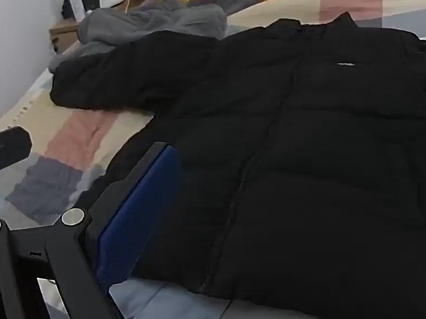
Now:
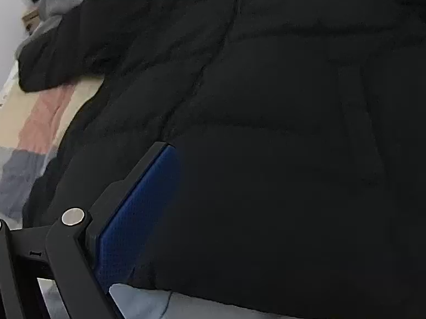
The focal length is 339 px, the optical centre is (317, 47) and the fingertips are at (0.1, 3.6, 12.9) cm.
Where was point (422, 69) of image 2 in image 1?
out of view
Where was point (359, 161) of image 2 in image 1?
[402, 212]
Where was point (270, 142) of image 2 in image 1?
[334, 193]
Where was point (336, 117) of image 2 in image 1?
[385, 181]
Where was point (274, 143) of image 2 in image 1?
[337, 194]
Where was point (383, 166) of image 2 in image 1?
[418, 217]
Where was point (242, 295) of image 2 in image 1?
[304, 302]
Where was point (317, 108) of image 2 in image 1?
[370, 172]
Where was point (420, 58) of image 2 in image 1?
out of view
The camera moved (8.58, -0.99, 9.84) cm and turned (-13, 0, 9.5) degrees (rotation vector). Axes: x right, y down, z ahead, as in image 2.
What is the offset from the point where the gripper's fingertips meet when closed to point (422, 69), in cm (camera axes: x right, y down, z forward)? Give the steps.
Same point in image 1: out of view, so can't triangulate
Depth by eye ≈ 34.7 cm
Right of the camera ≈ 11.2 cm
Down from the camera ≈ 2.3 cm
Offset = (right, down, depth) − fingertips = (11.2, 2.3, 34.7) − (0.1, 3.6, 12.9) = (11.1, -1.3, 21.8) cm
Between the fingers? no
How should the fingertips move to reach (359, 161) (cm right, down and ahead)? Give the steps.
Same point in image 1: (402, 212)
Lens distortion: too large to triangulate
Depth by eye ≈ 28.6 cm
Right of the camera ≈ 3.7 cm
Down from the camera ≈ 10.1 cm
Offset = (right, down, depth) − fingertips = (3.7, 10.1, 28.6) − (0.1, 3.6, 12.9) = (3.6, 6.5, 15.7) cm
Between the fingers? no
